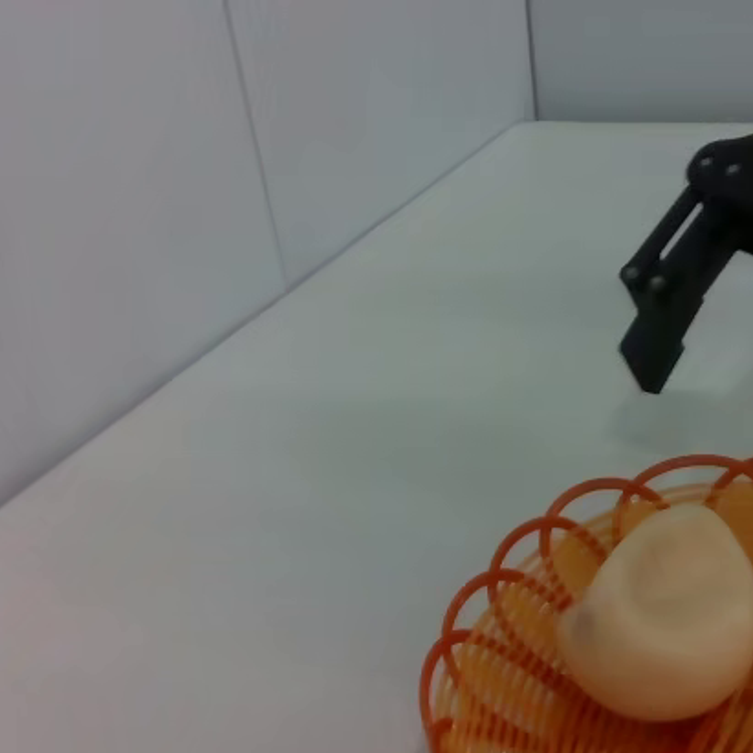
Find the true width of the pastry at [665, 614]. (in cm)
5.9 centimetres
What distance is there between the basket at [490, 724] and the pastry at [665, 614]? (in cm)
Around 5.4 centimetres.
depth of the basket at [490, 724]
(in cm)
Depth: 29.0 centimetres.
